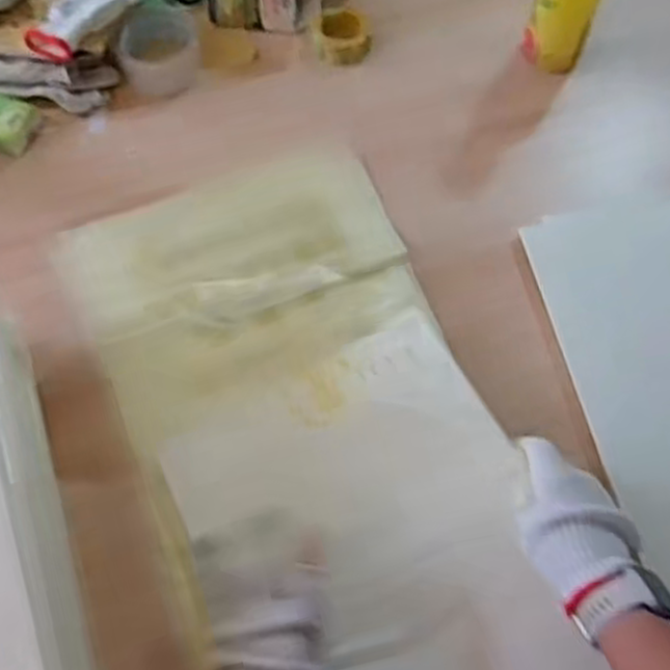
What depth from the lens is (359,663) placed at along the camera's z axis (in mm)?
569

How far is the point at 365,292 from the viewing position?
72.5 cm

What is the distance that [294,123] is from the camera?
0.917m

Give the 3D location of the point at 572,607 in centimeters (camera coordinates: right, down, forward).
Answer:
(15.9, 18.4, 54.4)

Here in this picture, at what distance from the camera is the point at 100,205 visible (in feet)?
2.910

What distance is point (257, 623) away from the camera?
1.765ft

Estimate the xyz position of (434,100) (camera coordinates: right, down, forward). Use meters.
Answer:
(0.107, -0.255, 0.894)

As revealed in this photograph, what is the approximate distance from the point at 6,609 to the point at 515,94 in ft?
2.331

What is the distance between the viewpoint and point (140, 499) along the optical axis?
66.0 centimetres

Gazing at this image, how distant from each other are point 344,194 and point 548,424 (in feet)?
0.897

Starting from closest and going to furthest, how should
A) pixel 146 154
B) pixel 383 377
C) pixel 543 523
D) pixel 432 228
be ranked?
1. pixel 543 523
2. pixel 383 377
3. pixel 432 228
4. pixel 146 154

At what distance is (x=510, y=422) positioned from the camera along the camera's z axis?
28.22 inches

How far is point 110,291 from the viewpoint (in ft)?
2.183

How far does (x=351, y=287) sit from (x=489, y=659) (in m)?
0.330

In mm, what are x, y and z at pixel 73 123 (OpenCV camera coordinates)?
(-278, -224, 849)

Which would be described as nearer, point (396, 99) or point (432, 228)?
point (432, 228)

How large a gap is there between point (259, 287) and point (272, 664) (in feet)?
1.029

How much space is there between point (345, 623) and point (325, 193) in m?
0.366

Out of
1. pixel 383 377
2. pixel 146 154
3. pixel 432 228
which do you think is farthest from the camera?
pixel 146 154

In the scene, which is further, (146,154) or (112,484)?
(146,154)

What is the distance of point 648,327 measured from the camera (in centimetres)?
82.5

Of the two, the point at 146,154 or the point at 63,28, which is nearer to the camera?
the point at 63,28

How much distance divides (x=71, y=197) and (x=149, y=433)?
33.8 cm
